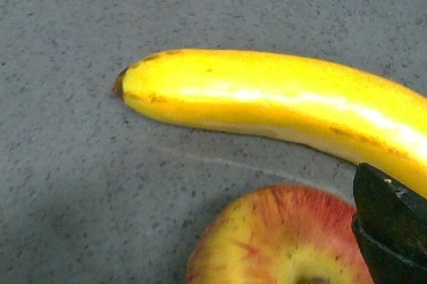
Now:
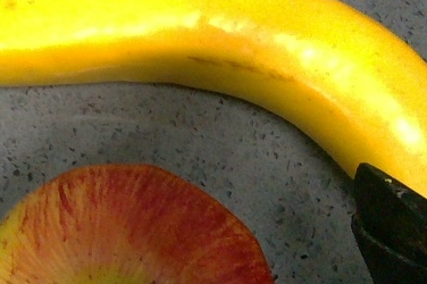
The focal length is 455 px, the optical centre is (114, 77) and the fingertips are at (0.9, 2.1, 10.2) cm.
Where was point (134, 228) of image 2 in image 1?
[326, 223]
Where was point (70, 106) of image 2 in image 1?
[224, 148]
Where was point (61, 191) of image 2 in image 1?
[275, 195]
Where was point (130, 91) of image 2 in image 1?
[269, 145]
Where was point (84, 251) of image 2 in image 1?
[295, 231]
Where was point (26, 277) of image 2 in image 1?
[260, 239]
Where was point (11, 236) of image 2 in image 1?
[248, 215]
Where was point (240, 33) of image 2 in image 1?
[372, 117]
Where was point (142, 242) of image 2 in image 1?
[331, 232]
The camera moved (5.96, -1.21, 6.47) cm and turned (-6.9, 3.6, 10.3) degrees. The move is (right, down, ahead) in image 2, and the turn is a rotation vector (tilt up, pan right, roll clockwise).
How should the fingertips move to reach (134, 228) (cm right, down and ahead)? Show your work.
Match in image 1: (326, 223)
Lens distortion: small
With the camera's turn undone = (326, 223) rotated by (6.9, -3.6, -10.3) degrees = (304, 127)
Shift in x = 304 - 134 = 170 px
Pixels from centre = 304 - 114 = 190 px
Depth = (focal length · move right - pixels from centre · move ahead) / shift = (455 · 5.96 - 190 · 6.47) / 170 = (2711.8 - 1229.3) / 170 = 1482.5 / 170 = 8.7 cm
Right of the camera = (x - centre x) · depth / focal length = (134 - 114) · 8.7 / 455 = 0.4 cm
Down from the camera = (y - centre y) · depth / focal length = (228 - 77) · 8.7 / 455 = 2.9 cm
Offset = (right, down, depth) - fingertips = (0.4, 2.9, 8.7) - (0.9, 2.1, 10.2) = (-0.5, 0.8, -1.5) cm
Between the fingers? yes
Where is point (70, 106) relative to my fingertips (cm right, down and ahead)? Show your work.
Match in image 1: (224, 148)
Lens distortion: small
With the camera's turn undone = (224, 148) rotated by (6.9, -3.6, -10.3) degrees = (199, 75)
Shift in x = 199 - 70 = 129 px
Pixels from centre = 199 - 114 = 85 px
Depth = (focal length · move right - pixels from centre · move ahead) / shift = (455 · 5.96 - 85 · 6.47) / 129 = (2711.8 - 549.95) / 129 = 2161.85 / 129 = 16.8 cm
Right of the camera = (x - centre x) · depth / focal length = (70 - 114) · 16.8 / 455 = -1.6 cm
Down from the camera = (y - centre y) · depth / focal length = (106 - 77) · 16.8 / 455 = 1.1 cm
Offset = (right, down, depth) - fingertips = (-1.6, 1.1, 16.8) - (0.9, 2.1, 10.2) = (-2.5, -1.0, 6.6) cm
Between the fingers? no
